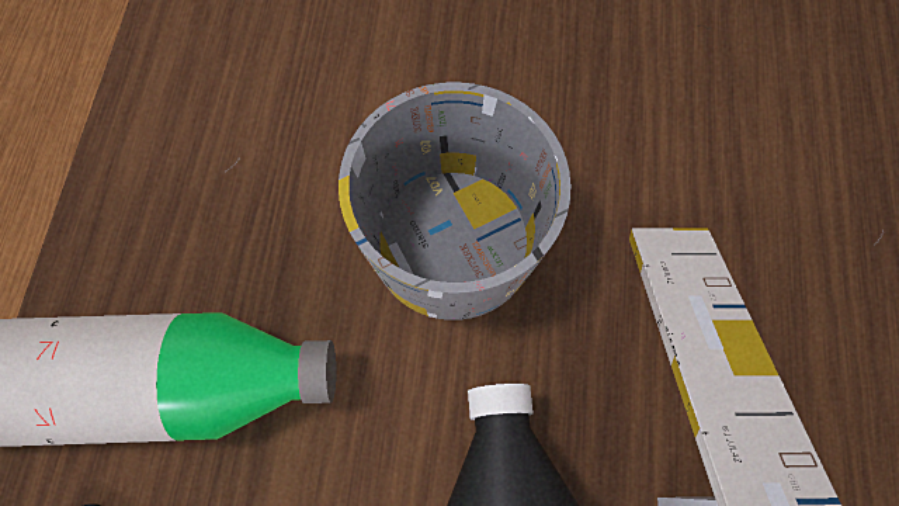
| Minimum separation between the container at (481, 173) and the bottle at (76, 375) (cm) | 3.9 cm |
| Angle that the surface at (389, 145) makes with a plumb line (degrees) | 5 degrees |
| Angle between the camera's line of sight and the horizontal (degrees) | 70 degrees |
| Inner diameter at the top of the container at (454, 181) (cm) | 9.7 cm |
